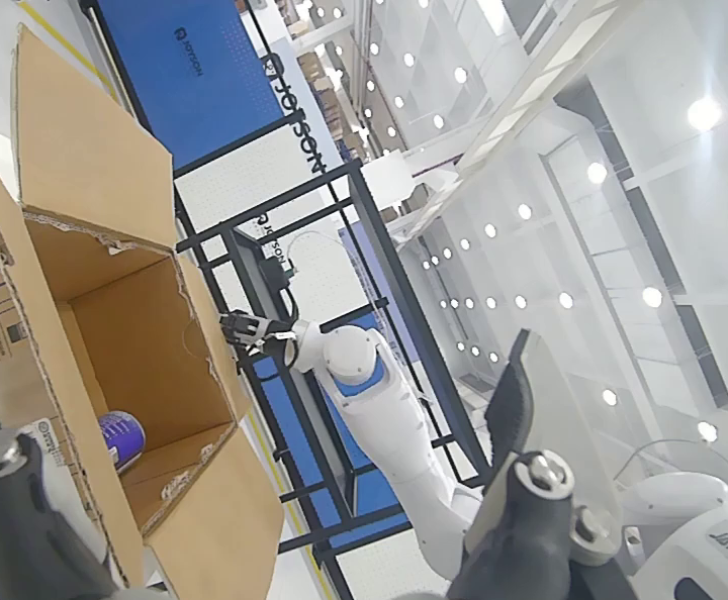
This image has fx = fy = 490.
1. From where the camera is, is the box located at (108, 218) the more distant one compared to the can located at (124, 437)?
no
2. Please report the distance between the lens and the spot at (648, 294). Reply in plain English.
Depth: 5.14 m.
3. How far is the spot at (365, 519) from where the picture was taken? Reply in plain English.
Around 1.16 m.
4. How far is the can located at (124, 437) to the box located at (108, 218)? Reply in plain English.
Looks like 0.23 m.
